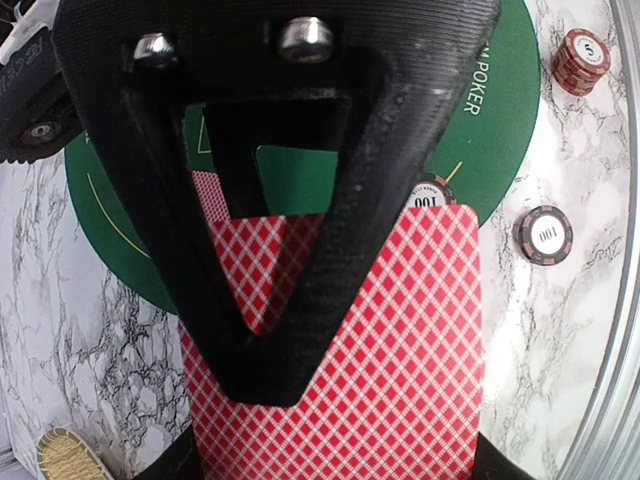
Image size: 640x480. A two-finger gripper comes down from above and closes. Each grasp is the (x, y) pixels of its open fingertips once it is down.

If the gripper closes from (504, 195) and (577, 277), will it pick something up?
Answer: Yes

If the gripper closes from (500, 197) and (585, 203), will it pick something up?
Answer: No

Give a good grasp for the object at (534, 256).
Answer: [[536, 191], [547, 281]]

